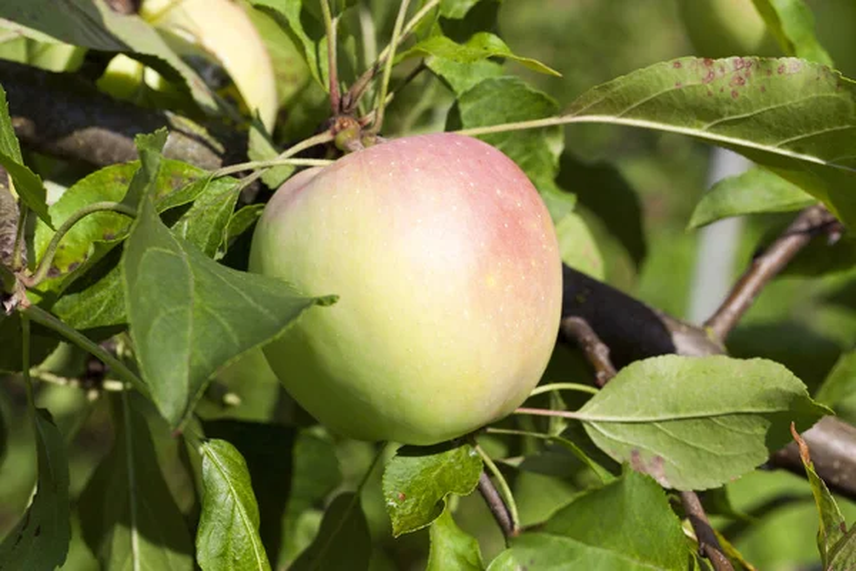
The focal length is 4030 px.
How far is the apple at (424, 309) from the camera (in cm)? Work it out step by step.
Edges: (424, 134), (424, 446)
True span ≈ 6.6 cm
Apparent span = 446 - 134 = 312 px
Distance = focal length · true span / apparent span = 4030 · 6.6 / 312 = 85.2 cm
